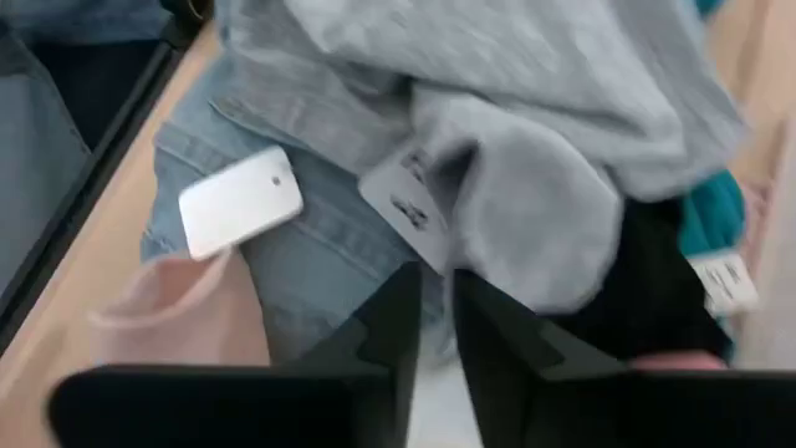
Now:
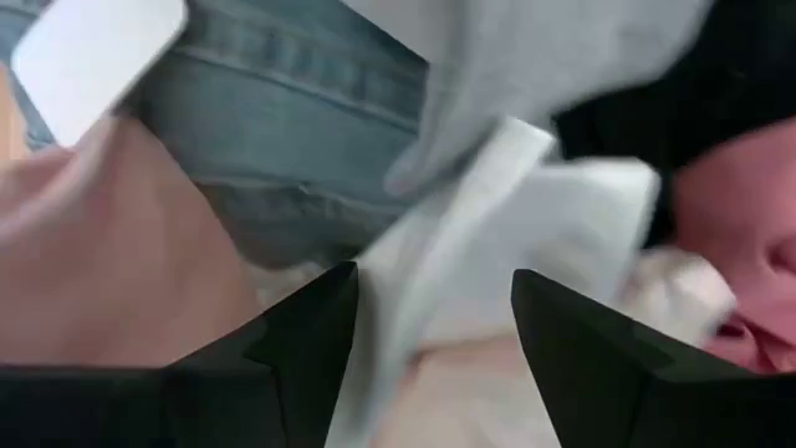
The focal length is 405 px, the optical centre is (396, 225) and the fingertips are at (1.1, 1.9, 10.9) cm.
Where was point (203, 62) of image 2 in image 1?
[299, 231]
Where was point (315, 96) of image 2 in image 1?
[361, 270]
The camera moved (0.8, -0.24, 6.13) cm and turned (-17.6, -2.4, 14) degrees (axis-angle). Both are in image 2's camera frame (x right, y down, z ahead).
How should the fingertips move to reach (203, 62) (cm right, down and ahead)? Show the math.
Same point in image 1: (299, 231)
Lens distortion: small
With the camera's turn undone = (299, 231) rotated by (17.6, 2.4, -14) degrees = (303, 127)
Parallax in x = 303 - 203 = 100 px
Pixels from centre = 303 - 396 = -93 px
Depth = (focal length · move right - pixels from centre · move ahead) / parallax = (405 · 0.8 - (-93) · 6.13) / 100 = (324 - (-570.09)) / 100 = 894.09 / 100 = 8.9 cm
Right of the camera = (x - centre x) · depth / focal length = (203 - 396) · 8.9 / 405 = -4.2 cm
Down from the camera = (y - centre y) · depth / focal length = (62 - 225) · 8.9 / 405 = -3.6 cm
From the fingertips = (right, down, depth) - fingertips = (-4.2, -3.6, 8.9) - (1.1, 1.9, 10.9) = (-5.3, -5.5, -2.0) cm
If I closed now, would that point be between the fingertips? no
